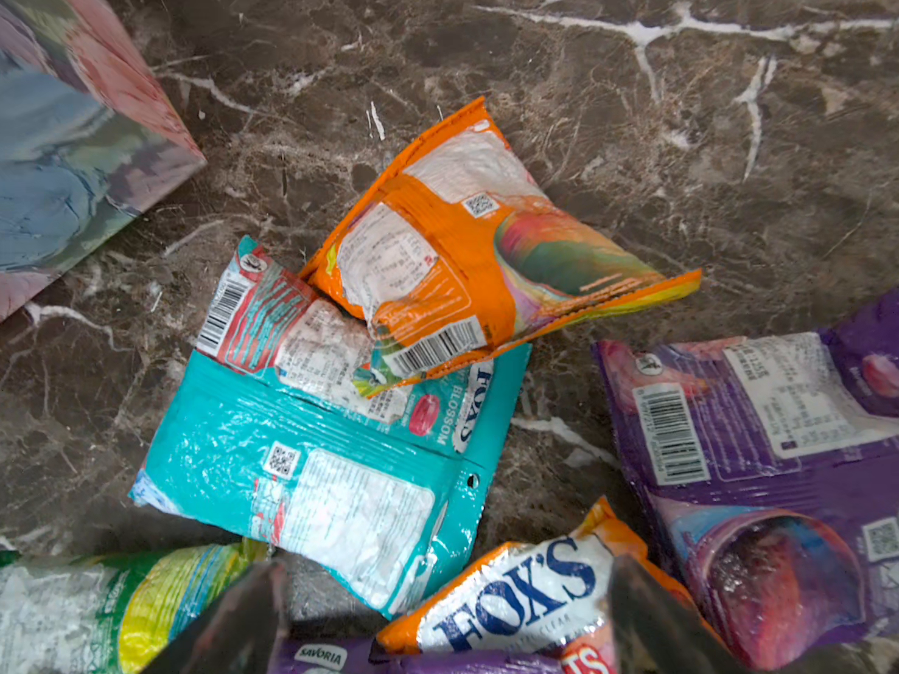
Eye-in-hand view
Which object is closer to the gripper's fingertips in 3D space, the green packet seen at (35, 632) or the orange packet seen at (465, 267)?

the orange packet

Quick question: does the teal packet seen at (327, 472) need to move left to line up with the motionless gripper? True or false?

false

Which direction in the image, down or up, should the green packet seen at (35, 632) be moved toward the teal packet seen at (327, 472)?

up

